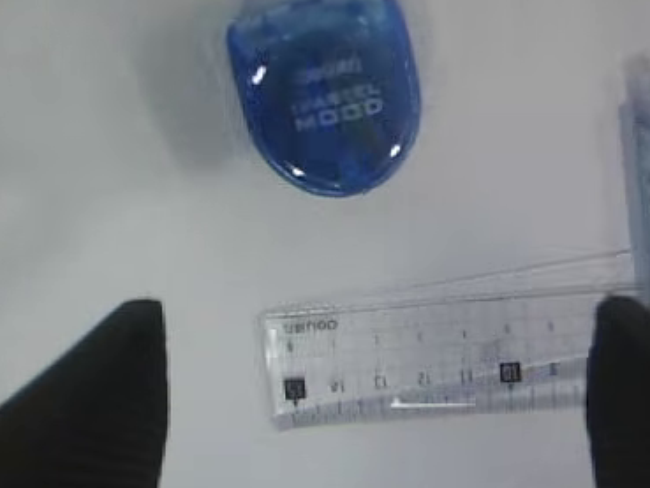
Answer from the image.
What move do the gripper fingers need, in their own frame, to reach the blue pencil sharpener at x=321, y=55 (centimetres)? left by 1.1 / up by 2.7 / forward by 6.0
